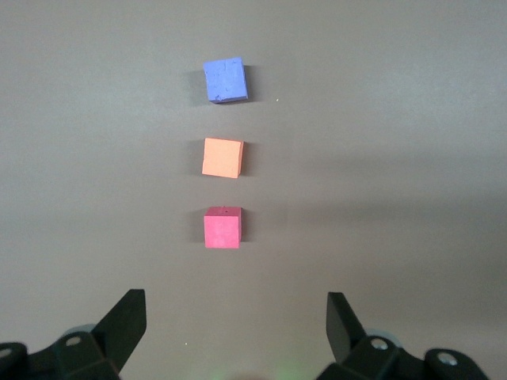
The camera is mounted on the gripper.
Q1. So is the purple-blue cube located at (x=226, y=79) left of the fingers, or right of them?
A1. left

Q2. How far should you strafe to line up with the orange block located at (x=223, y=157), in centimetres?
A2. 4.4 left

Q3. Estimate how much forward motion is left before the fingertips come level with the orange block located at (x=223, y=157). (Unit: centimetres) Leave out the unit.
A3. 34.8

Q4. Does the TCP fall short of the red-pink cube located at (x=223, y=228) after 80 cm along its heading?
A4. no

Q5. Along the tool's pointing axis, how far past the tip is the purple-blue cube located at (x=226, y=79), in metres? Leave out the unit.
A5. 0.338

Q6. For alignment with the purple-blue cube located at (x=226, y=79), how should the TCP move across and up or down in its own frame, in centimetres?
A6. 3.7 left, 21.3 up

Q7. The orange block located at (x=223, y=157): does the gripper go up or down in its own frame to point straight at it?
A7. up

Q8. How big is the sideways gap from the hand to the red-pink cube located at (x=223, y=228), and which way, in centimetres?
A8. 4.8 left

